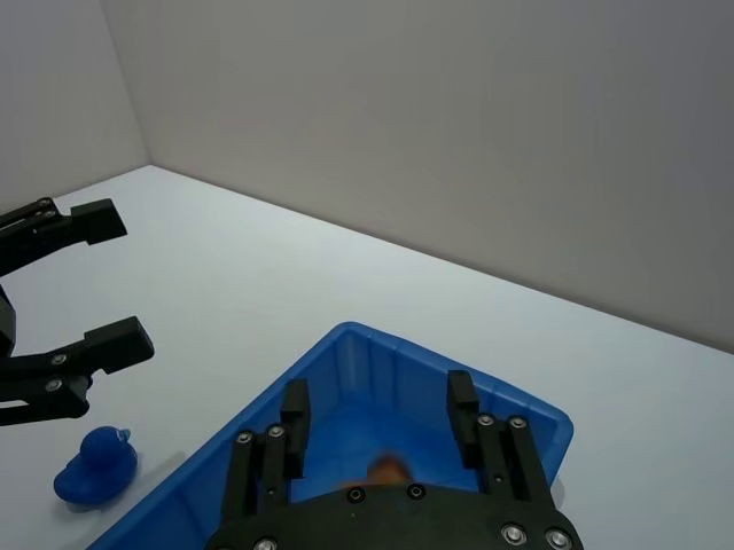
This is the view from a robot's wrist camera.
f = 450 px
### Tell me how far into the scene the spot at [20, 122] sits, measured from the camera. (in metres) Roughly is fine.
0.68 metres

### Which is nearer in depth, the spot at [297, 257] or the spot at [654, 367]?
the spot at [654, 367]

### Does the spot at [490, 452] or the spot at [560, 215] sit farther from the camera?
the spot at [560, 215]

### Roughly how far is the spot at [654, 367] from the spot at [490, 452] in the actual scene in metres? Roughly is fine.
0.33 metres

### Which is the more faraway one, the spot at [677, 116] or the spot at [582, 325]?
the spot at [582, 325]

